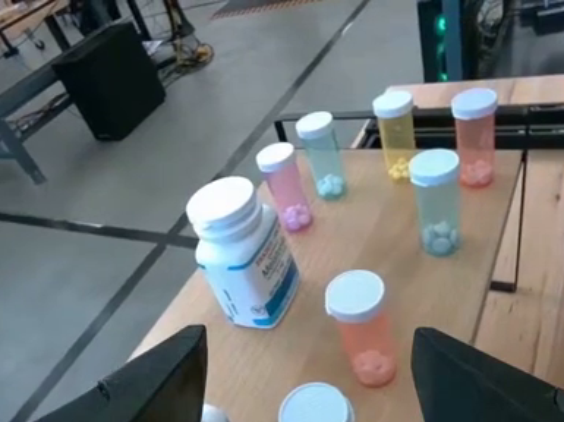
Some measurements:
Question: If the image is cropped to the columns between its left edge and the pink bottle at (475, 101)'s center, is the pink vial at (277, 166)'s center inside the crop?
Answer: yes

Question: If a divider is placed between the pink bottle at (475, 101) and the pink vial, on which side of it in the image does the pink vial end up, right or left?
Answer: left

